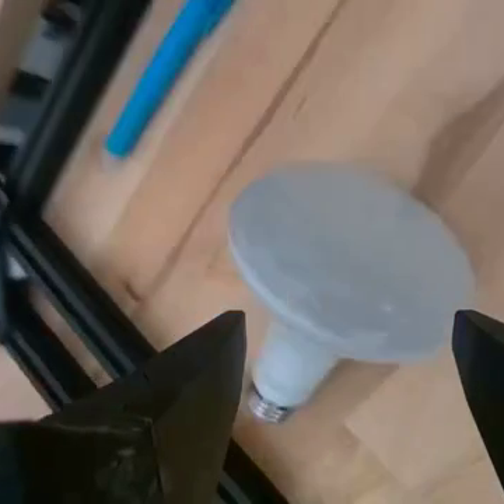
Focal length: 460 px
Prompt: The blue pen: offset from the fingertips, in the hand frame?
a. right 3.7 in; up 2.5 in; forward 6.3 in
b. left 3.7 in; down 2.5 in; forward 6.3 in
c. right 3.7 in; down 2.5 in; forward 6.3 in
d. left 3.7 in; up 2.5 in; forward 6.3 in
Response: d.

